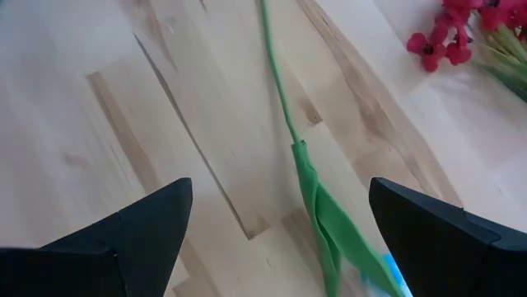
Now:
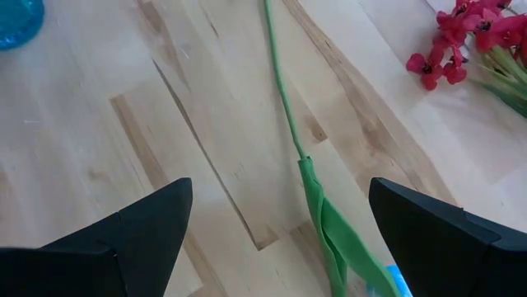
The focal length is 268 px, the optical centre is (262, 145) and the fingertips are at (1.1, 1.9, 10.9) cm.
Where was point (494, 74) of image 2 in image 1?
[498, 55]
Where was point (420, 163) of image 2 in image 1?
[418, 149]
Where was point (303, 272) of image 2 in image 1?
[295, 262]
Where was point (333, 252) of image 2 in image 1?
[327, 241]
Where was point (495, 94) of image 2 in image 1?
[496, 77]
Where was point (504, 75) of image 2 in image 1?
[507, 56]
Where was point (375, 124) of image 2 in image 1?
[372, 108]
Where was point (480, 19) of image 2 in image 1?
out of view
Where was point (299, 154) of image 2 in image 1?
[292, 138]
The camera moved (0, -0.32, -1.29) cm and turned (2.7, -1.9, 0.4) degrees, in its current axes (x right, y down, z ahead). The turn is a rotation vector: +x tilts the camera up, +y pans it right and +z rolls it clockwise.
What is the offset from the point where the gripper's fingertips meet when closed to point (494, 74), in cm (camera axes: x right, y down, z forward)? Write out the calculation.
Match in image 1: (498, 55)
Lens distortion: small
With the camera's turn undone = (498, 55) rotated by (-2.7, 1.9, -0.4) degrees = (510, 65)
Disparity in x = 510 - 494 = 16 px
Pixels from centre = 510 - 262 = 248 px
Depth = (focal length * move right - pixels from centre * move ahead) / disparity = (268 * 0 - 248 * (-1.29)) / 16 = (0 - (-319.92)) / 16 = 319.92 / 16 = 20.0 cm
Right of the camera ~ 17.6 cm
Down from the camera ~ -5.4 cm
Offset = (right, down, depth) - fingertips = (17.6, -5.4, 20.0) - (1.1, 1.9, 10.9) = (16.5, -7.3, 9.1) cm
Would closing now pinch that exact spot? no
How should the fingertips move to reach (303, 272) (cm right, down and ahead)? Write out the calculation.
Match in image 1: (295, 262)
Lens distortion: small
With the camera's turn undone = (295, 262) rotated by (-2.7, 1.9, -0.4) degrees = (306, 278)
Disparity in y = 278 - 272 = 6 px, too small to triangulate
Depth by eye ~ 18.7 cm
Right of the camera = (x - centre x) * depth / focal length = (303 - 262) * 18.7 / 268 = 2.9 cm
Down from the camera = (y - centre y) * depth / focal length = (272 - 145) * 18.7 / 268 = 8.9 cm
Offset = (right, down, depth) - fingertips = (2.9, 8.9, 18.7) - (1.1, 1.9, 10.9) = (1.8, 7.0, 7.8) cm
Would closing now pinch that exact spot? no
